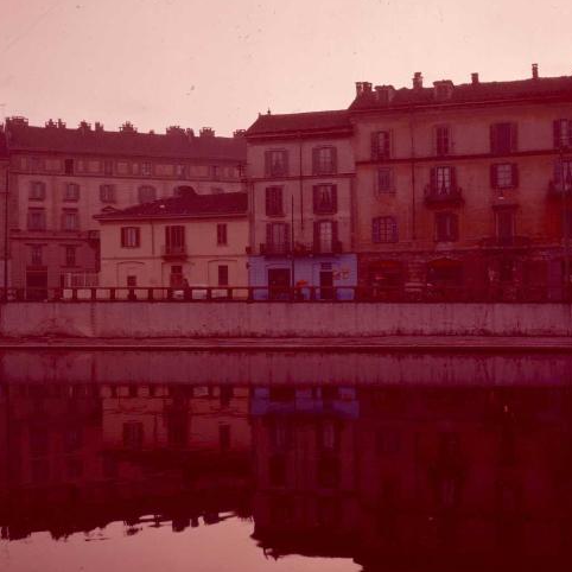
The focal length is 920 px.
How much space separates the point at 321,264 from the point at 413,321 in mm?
19487

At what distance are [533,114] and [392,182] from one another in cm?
919

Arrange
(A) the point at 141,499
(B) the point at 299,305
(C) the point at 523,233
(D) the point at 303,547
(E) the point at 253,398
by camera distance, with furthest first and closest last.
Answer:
(C) the point at 523,233 > (B) the point at 299,305 > (E) the point at 253,398 > (A) the point at 141,499 > (D) the point at 303,547

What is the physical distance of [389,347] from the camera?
37.0 metres

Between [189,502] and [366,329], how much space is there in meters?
26.5

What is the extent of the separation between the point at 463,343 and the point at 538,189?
19987 millimetres

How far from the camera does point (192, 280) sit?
212ft

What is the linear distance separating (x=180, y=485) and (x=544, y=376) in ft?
54.9

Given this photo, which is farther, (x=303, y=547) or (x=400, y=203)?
(x=400, y=203)

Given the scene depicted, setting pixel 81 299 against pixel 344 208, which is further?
pixel 344 208

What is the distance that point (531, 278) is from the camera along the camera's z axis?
175 ft

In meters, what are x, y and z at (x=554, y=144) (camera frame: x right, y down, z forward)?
(15.65, -8.25, 53.42)

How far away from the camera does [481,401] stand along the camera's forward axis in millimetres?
23798

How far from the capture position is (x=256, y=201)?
6015 centimetres

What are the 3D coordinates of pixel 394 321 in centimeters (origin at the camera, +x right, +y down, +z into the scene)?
(475, 153, 4006)

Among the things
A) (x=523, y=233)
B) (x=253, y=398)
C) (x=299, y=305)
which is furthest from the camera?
(x=523, y=233)

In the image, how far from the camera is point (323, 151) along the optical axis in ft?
193

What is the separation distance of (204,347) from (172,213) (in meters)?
27.1

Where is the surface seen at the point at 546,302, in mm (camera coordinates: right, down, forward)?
(11047, 680, 38859)

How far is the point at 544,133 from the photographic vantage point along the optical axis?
53.6 meters

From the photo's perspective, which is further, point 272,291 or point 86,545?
point 272,291

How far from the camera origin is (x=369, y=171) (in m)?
57.1

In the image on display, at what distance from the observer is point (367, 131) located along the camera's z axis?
187 ft
